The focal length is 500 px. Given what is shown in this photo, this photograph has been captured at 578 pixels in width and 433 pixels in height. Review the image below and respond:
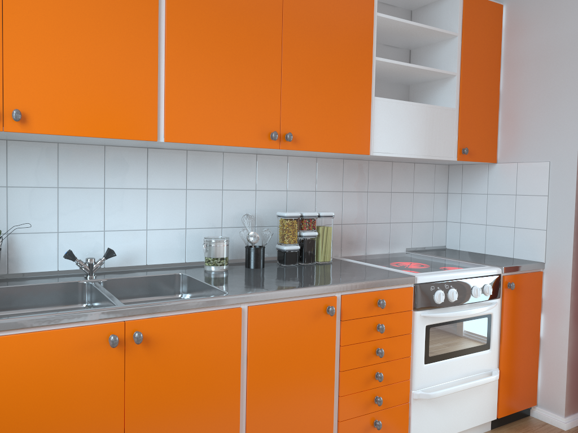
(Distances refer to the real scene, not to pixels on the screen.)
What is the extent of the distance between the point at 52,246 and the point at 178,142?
2.28ft

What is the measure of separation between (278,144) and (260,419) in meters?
1.12

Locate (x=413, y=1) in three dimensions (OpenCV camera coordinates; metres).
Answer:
(0.81, -1.21, 2.90)

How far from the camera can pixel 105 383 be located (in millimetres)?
1550

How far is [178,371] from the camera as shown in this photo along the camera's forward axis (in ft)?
5.48

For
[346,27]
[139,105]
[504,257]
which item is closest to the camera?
[139,105]

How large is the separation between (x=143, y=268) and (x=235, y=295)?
0.67m

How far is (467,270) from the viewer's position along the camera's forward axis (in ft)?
7.94

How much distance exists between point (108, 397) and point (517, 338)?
2.10 meters

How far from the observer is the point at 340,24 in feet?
7.62

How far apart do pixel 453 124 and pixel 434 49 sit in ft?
1.57

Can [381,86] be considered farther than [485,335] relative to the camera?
Yes

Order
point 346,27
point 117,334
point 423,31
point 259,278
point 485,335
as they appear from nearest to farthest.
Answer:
1. point 117,334
2. point 259,278
3. point 346,27
4. point 485,335
5. point 423,31

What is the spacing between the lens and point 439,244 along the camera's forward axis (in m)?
3.27

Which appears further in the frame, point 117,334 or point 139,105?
point 139,105

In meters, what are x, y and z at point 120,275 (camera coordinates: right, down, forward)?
(-0.64, 0.27, 2.10)

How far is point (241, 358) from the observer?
1806 millimetres

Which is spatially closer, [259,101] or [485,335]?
[259,101]

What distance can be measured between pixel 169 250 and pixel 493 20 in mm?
2233

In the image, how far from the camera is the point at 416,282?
223 cm

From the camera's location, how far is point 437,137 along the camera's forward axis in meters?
2.71

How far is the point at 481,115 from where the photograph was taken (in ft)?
9.40

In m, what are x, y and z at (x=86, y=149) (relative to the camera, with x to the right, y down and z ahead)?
(-0.79, -0.26, 2.12)
